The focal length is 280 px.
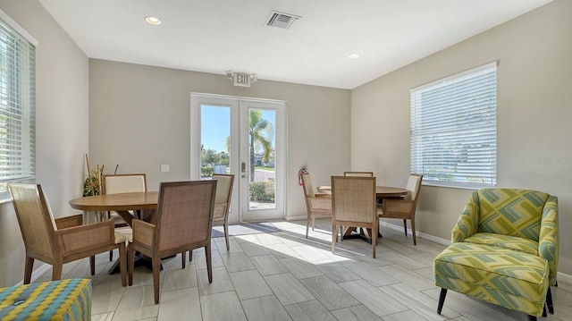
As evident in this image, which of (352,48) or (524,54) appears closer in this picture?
(524,54)

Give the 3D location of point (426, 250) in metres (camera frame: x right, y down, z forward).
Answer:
(1.75, 1.12, 3.49)

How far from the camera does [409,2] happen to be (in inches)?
105

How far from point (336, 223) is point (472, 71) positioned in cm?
246

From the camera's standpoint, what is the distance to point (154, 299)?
2201 mm

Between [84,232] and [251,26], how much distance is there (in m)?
2.55

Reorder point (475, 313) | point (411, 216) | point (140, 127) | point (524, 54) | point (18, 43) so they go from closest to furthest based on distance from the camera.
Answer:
point (475, 313), point (18, 43), point (524, 54), point (411, 216), point (140, 127)

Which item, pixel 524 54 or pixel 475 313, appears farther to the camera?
pixel 524 54

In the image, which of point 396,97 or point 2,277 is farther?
point 396,97

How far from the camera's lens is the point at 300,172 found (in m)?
5.35

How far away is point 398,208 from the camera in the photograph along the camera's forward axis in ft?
12.3

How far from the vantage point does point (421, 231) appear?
4.11 m

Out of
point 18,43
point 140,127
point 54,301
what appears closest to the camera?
point 54,301

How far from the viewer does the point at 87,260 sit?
314 cm

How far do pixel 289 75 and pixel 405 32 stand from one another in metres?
2.11

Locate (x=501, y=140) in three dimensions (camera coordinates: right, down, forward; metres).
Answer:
(2.37, -0.22, 3.09)

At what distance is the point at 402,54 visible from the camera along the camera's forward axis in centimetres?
392

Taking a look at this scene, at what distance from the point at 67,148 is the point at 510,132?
502cm

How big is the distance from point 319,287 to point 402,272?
932mm

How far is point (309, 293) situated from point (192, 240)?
3.56 feet

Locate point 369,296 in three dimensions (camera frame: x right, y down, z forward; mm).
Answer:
(684, 1112, 2301)

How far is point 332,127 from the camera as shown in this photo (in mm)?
5625

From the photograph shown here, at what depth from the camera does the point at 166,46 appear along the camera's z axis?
12.0ft
